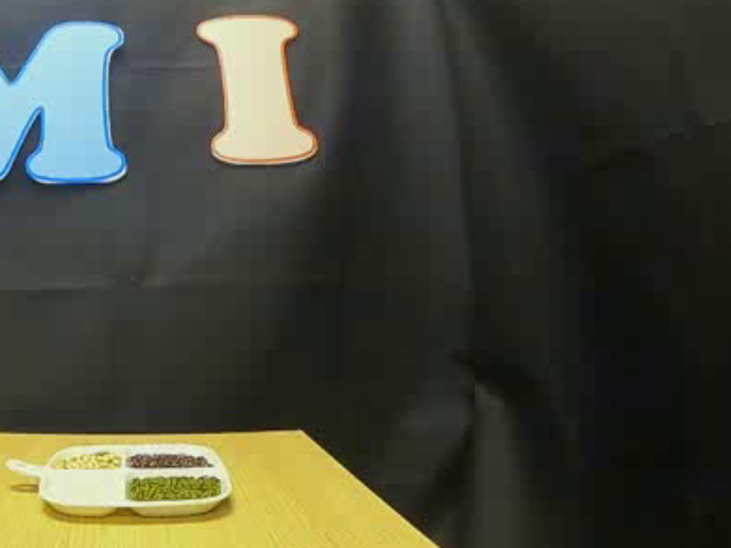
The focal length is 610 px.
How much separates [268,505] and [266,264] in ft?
1.609

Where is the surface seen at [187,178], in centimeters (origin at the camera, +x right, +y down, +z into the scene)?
(-24.8, -16.0, 84.6)

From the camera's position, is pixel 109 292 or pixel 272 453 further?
pixel 109 292

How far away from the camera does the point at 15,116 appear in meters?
0.762

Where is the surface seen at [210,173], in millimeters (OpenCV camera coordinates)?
(-217, -170, 857)

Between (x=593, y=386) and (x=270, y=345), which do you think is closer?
(x=593, y=386)

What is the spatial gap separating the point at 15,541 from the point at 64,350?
49.7cm

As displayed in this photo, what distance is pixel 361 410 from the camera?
0.904m

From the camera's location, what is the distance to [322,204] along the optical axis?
2.958 ft

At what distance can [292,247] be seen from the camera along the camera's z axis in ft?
2.899

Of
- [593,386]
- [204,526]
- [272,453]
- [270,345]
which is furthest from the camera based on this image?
[270,345]

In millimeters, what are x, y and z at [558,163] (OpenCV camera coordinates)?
(273, -171, 803)

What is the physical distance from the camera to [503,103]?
33.78 inches

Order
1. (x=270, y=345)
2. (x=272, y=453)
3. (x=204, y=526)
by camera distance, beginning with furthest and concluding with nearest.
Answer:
(x=270, y=345), (x=272, y=453), (x=204, y=526)

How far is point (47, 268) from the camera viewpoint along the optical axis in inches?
30.08

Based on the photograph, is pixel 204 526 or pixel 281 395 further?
pixel 281 395

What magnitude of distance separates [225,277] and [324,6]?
547mm

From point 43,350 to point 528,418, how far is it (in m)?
0.686

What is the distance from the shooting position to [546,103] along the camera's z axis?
0.803 m

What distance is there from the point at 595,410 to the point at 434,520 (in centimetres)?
33.0

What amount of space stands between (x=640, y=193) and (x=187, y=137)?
2.065 ft

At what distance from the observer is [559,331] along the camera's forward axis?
797 mm

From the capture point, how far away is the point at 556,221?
809mm
